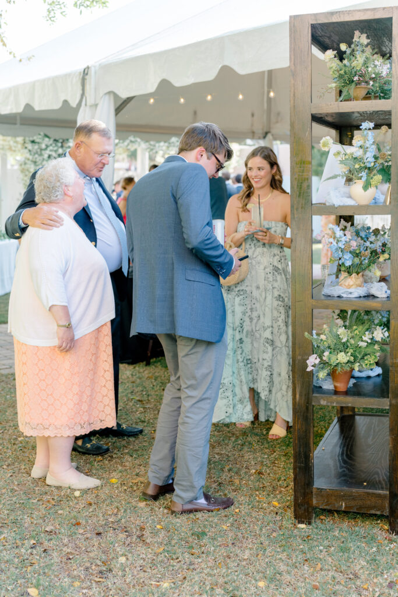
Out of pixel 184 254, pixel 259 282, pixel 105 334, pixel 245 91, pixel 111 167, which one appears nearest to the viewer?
pixel 184 254

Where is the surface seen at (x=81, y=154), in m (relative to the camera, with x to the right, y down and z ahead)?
(-0.65, -0.80, 3.49)

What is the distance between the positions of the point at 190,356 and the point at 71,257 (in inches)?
30.8

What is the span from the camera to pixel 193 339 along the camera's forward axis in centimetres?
279

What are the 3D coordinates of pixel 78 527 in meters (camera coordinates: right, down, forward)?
(-0.55, 1.04, 2.86)

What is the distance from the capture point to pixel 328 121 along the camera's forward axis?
10.4 ft

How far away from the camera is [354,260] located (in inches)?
109

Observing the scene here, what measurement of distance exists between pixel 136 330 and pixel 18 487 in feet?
3.79

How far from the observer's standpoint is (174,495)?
2977mm

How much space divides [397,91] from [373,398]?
1268 mm

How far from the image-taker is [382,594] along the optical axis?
2.30 metres

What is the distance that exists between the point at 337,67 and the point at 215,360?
4.54ft

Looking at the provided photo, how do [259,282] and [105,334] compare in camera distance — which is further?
[259,282]

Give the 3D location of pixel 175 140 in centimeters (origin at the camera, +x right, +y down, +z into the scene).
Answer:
(-64, -434, 1727)

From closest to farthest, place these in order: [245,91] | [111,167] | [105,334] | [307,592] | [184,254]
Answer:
[307,592]
[184,254]
[105,334]
[111,167]
[245,91]

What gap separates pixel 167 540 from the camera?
2713 millimetres

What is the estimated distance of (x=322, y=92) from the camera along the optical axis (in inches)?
112

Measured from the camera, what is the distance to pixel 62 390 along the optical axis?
3164 millimetres

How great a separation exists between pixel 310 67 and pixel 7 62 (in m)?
6.95

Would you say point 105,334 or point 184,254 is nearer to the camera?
point 184,254

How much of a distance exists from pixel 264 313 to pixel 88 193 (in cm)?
137

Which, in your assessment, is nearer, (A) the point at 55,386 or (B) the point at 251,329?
(A) the point at 55,386

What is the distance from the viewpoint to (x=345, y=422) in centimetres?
372
